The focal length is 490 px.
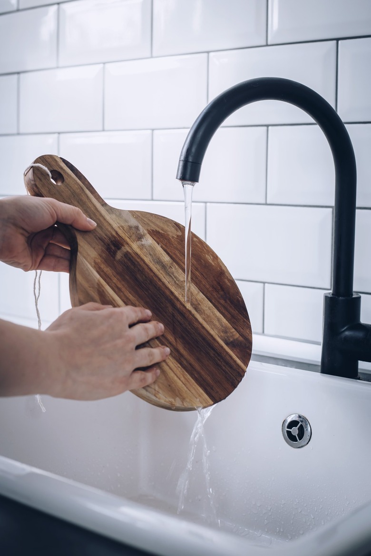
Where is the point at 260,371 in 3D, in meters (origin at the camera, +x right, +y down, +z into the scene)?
(0.11, 0.13, 0.70)

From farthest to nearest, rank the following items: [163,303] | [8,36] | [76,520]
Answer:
1. [8,36]
2. [163,303]
3. [76,520]

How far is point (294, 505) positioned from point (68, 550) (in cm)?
41

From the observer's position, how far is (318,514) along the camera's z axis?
62cm

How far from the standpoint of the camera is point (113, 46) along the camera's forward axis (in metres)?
0.90

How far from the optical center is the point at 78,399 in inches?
18.9

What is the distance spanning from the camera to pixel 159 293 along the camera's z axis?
621mm

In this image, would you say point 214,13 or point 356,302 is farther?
point 214,13

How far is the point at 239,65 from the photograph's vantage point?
79cm

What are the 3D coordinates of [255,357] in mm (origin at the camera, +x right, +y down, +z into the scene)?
(111, 126, 780)

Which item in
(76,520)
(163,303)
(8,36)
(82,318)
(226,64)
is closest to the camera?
(76,520)

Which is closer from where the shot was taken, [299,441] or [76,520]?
[76,520]

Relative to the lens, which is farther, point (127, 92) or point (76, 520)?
point (127, 92)

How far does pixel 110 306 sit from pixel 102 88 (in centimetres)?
53

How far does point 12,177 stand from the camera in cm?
105

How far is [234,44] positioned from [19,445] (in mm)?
696

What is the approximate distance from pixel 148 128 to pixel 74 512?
0.70m

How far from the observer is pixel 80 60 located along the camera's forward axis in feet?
3.10

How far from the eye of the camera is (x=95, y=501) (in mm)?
327

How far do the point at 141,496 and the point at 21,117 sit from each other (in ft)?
2.52

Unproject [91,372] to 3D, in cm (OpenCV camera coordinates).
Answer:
(-9, 9, 49)

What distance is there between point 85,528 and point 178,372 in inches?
10.7

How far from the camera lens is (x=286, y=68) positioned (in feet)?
2.47
